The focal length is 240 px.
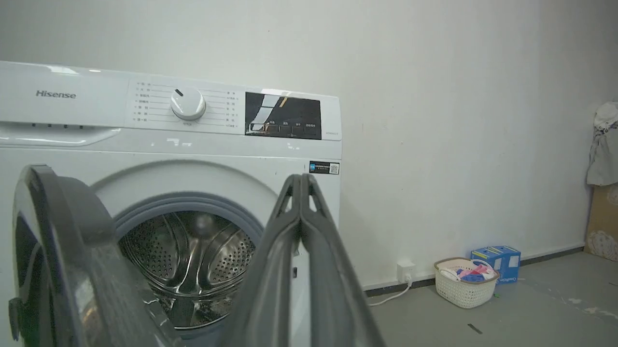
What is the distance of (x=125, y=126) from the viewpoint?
0.359 meters

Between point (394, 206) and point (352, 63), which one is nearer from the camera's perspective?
point (352, 63)

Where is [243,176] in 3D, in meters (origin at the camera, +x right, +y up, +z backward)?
(-0.117, -0.017, -0.434)

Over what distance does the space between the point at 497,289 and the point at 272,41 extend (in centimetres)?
167.8

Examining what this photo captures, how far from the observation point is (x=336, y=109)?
0.486m

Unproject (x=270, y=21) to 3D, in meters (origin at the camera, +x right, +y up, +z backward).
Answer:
(-0.148, 0.592, -0.947)

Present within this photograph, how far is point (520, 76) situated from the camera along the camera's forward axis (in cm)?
128.3

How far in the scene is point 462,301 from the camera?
1.087 metres

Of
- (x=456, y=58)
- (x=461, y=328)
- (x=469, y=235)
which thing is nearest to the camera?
(x=461, y=328)

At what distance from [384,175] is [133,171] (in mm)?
999

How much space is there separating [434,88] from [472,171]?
505mm

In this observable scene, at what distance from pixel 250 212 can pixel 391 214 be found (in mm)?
908

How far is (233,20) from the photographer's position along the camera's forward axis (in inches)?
35.96

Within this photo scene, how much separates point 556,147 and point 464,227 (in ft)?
2.754

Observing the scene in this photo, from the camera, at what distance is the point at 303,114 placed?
46.2cm

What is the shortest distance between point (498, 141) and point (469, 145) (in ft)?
0.687

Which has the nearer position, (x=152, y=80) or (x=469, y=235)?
(x=152, y=80)

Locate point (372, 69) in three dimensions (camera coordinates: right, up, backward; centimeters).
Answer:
(30.1, 44.9, -107.0)

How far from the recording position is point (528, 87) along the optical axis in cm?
130.6

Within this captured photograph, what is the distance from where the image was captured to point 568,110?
140.2cm

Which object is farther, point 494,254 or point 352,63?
point 494,254

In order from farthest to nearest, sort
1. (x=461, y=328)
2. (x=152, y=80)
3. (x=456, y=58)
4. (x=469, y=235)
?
(x=469, y=235)
(x=456, y=58)
(x=461, y=328)
(x=152, y=80)

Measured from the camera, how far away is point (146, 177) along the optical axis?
0.387 meters
